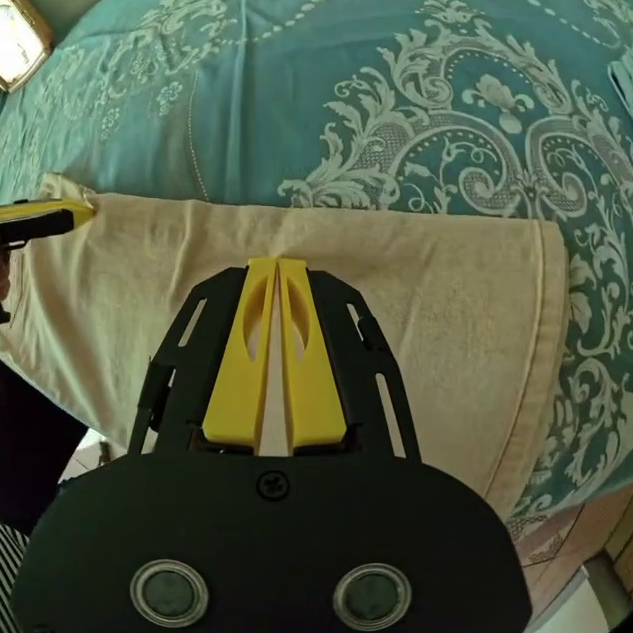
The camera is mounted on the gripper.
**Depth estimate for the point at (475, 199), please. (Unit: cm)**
17.7 centimeters

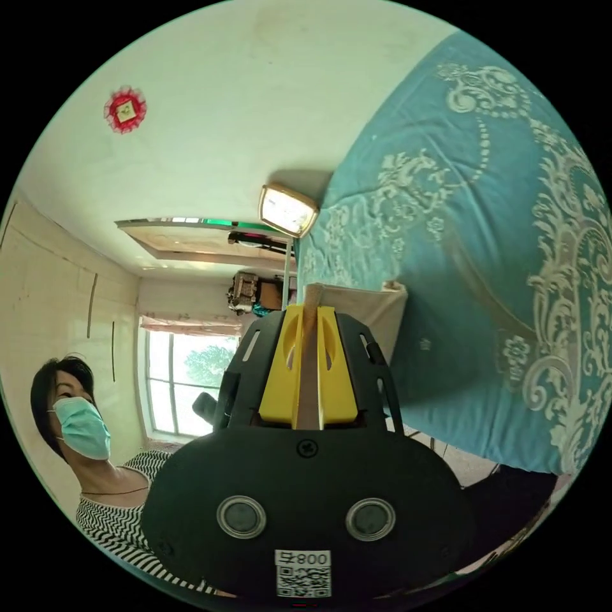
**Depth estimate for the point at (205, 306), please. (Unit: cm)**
326.1 centimeters

